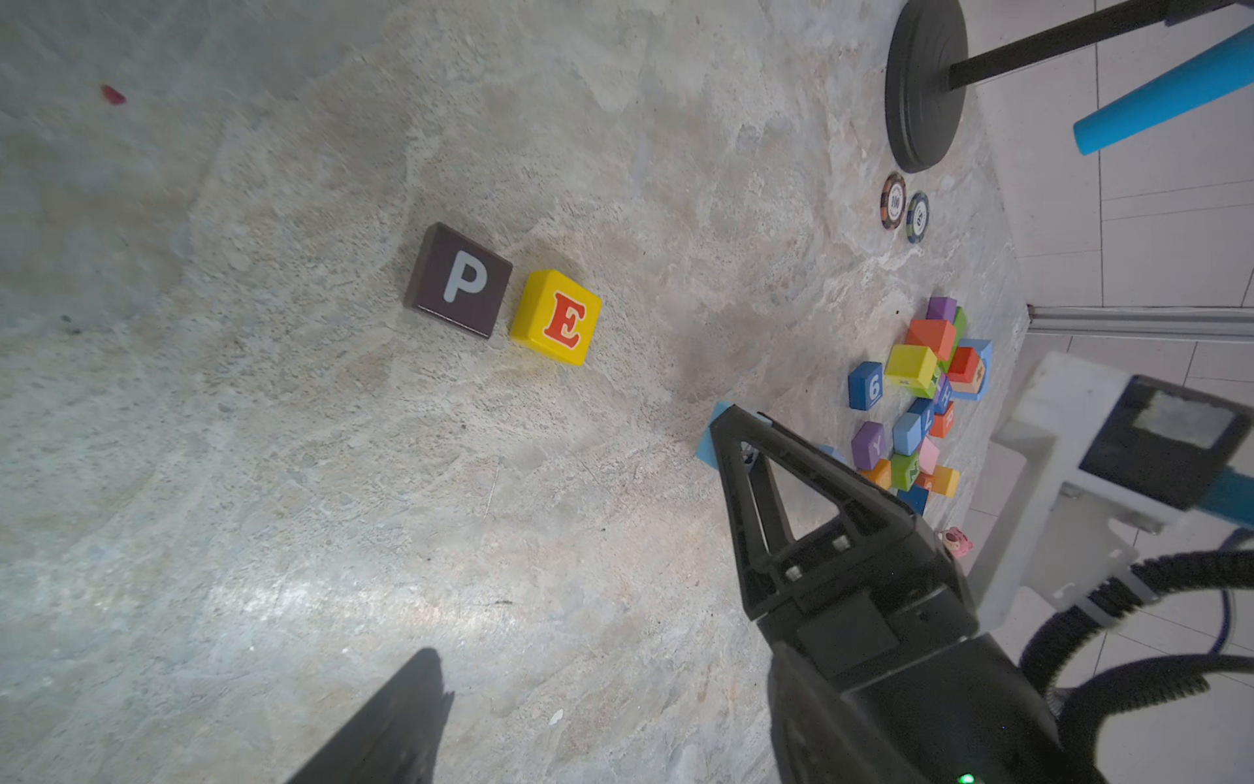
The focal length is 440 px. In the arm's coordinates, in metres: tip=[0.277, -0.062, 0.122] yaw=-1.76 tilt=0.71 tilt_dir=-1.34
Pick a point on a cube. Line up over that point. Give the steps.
Cube: at (868, 374)
Going straight down, the gripper lands at: (445, 498)
Offset right in the picture ≈ 0.339 m
Offset up in the picture ≈ 0.024 m
Picture right, in the arm's axes = (cos(yaw), sin(yaw)) = (cos(-1.76), sin(-1.76)) = (-0.188, -0.982)
Picture up, in the arm's axes = (-sin(yaw), cos(yaw)) = (0.982, -0.188)
Move = offset right * picture right + offset up * picture up = 0.339 * (-0.188, -0.982) + 0.024 * (0.982, -0.188) = (-0.040, -0.337) m
Target = tip + move = (0.277, -0.062) + (-0.040, -0.337) = (0.237, -0.399) m
Length of the move = sqrt((-0.040)^2 + (-0.337)^2) = 0.339 m
Lined up to begin with (within 0.02 m)? 0.339 >= 0.02, so no
